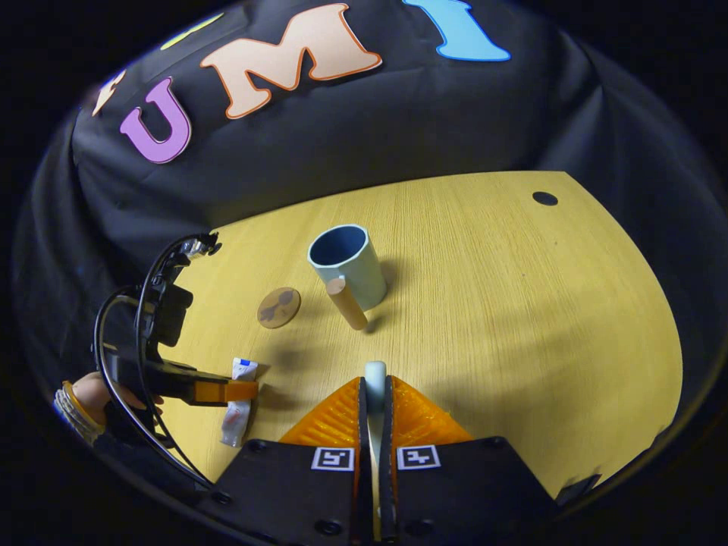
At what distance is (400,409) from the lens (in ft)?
0.32

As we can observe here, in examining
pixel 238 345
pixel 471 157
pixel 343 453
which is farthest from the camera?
pixel 471 157

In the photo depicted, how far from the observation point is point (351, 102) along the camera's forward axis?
0.39 meters

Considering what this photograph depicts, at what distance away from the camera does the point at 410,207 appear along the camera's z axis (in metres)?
0.46

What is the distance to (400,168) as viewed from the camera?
514 mm

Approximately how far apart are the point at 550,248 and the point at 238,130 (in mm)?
691

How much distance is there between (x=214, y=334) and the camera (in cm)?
37.5

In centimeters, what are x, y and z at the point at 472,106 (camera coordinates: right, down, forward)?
(21.8, -39.6, 35.6)

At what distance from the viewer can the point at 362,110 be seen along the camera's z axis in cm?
40.7

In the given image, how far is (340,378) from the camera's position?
10.33 inches

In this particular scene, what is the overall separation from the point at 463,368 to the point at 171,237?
3.227 ft

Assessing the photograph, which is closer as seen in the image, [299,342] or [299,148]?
[299,342]

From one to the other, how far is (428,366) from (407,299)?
10.4 cm

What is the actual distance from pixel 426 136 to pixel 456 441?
559mm

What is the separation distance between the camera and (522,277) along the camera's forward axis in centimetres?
27.4

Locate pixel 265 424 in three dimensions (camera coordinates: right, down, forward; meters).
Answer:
(-0.129, 0.217, 0.238)

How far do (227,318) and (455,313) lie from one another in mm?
383

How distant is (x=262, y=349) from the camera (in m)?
0.33

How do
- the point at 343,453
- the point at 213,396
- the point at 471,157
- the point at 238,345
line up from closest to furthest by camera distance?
the point at 343,453 < the point at 213,396 < the point at 238,345 < the point at 471,157

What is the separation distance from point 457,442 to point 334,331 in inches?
10.39

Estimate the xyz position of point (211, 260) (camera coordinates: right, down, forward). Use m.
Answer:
(-0.415, -0.042, 0.576)

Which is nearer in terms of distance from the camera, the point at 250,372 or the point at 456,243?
the point at 250,372
